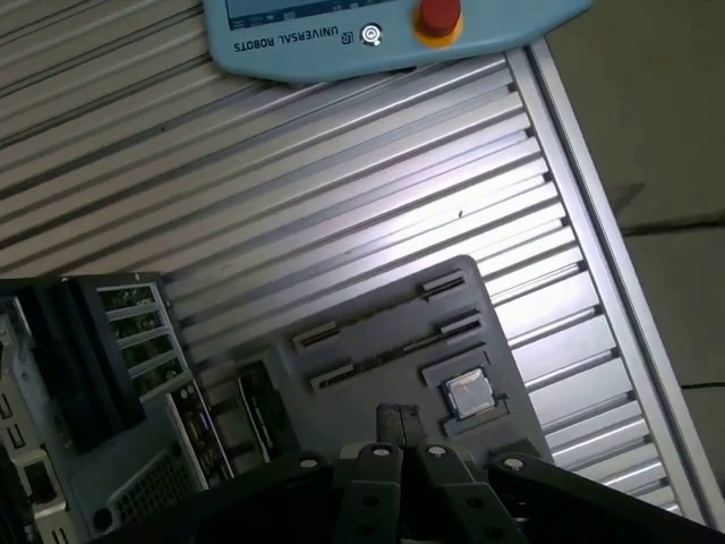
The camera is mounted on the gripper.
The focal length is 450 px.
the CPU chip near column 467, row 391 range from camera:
356 millimetres
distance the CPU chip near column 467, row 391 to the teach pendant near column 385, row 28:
282 millimetres
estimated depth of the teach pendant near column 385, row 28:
325 millimetres
